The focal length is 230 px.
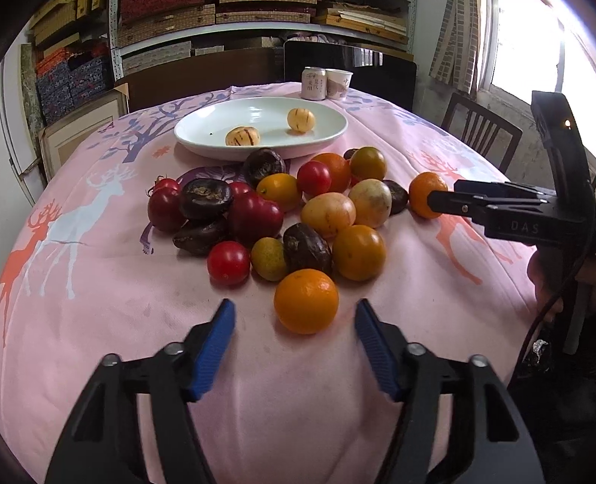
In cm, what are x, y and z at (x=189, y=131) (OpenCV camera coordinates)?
(-16.6, -17.2, 30.2)

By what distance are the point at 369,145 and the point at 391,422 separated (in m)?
0.345

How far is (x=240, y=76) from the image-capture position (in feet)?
3.302

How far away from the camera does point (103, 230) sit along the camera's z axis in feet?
0.588

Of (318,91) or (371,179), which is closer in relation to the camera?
(371,179)

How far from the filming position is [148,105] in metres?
0.889

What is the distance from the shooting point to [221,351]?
9.2 centimetres

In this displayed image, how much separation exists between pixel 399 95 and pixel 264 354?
69.00 inches

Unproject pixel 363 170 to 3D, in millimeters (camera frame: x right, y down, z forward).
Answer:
(61, -67, 204)

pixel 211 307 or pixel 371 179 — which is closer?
pixel 211 307

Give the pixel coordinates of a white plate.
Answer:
(192, 138)

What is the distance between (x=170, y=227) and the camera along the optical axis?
0.177 m

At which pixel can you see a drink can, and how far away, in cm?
(314,84), 49.1 cm

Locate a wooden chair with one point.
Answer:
(480, 125)

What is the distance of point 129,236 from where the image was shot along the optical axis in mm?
178

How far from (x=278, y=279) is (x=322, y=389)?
7.6cm

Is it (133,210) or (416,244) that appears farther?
(133,210)

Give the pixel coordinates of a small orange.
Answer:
(306,301)

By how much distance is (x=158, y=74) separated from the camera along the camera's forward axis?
0.818m

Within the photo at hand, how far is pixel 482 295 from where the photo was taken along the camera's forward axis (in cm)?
14.3

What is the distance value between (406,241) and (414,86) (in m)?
1.716

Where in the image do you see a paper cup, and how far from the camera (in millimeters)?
[338, 84], 501 millimeters
